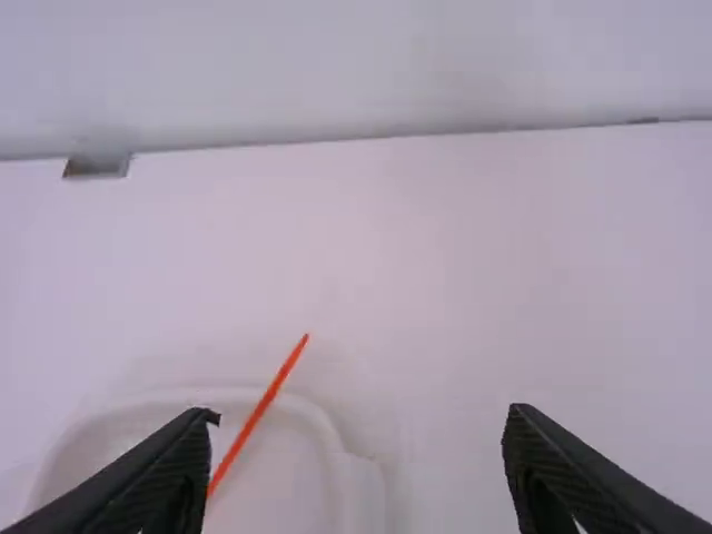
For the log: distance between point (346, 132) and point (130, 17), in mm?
Approx. 212 millimeters.
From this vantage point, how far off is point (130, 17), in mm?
Approx. 349 millimeters.
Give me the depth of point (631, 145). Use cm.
Approx. 43.6 centimeters.
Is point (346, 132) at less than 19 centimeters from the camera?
No.
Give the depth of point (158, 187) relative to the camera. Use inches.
Approx. 16.7 inches.
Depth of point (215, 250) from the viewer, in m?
Approx. 0.386 meters.
